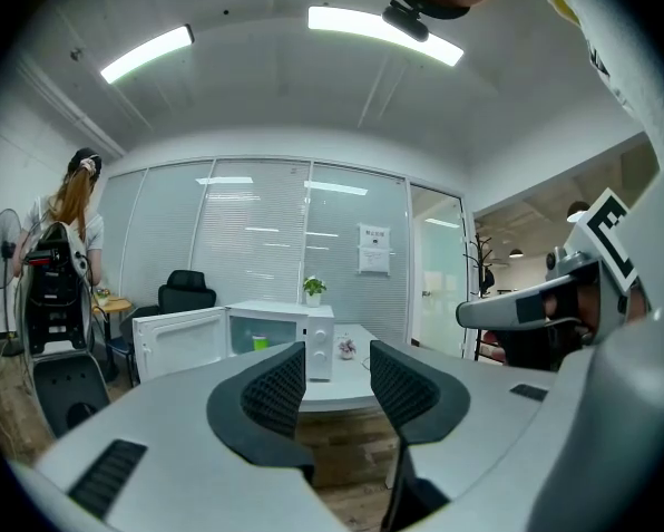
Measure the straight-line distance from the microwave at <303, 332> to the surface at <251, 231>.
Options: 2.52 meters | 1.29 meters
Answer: 1.29 meters
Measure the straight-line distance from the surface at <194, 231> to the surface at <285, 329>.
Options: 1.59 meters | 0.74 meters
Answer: 1.59 meters
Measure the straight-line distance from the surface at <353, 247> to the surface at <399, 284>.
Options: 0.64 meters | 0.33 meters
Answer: 0.64 meters
